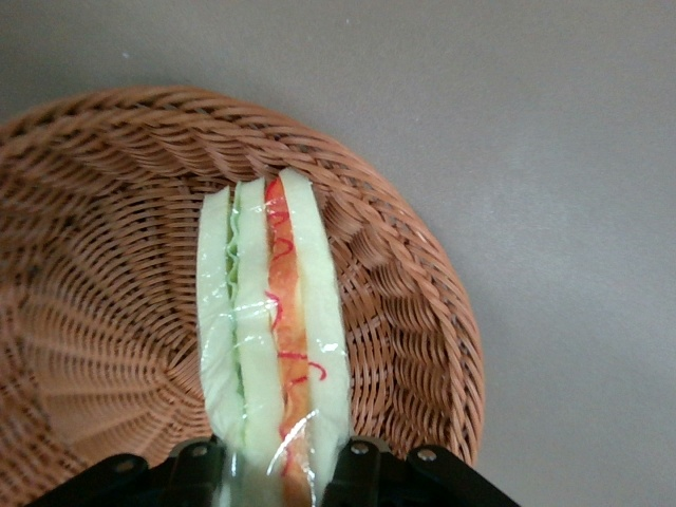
dist the surface at (157, 182) to the surface at (211, 456)	14.8 centimeters.
estimated depth of the surface at (52, 388)	24.0 centimeters.
depth to the surface at (457, 364)	18.1 centimeters.
